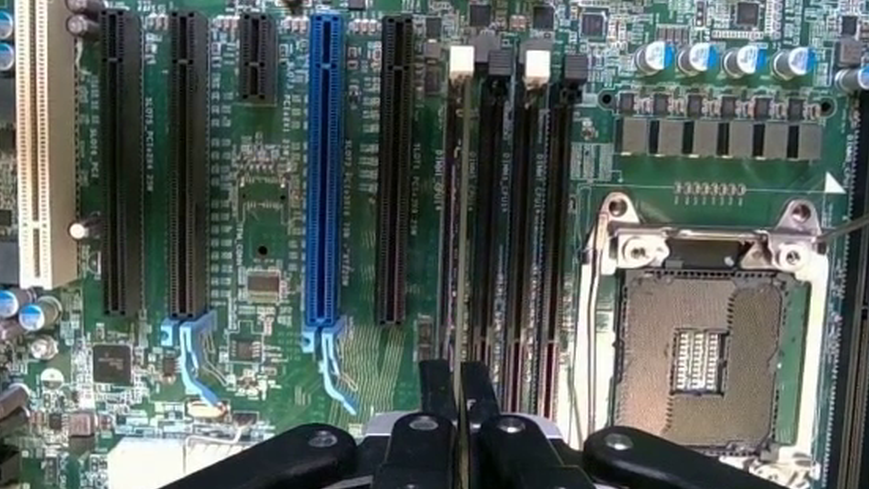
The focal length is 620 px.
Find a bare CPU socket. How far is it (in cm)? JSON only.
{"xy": [699, 355], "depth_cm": 19.0}
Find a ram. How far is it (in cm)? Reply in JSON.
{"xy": [458, 292], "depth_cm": 18.8}
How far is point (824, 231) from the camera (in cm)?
18.8
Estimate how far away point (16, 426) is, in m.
0.193
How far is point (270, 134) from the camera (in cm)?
18.7
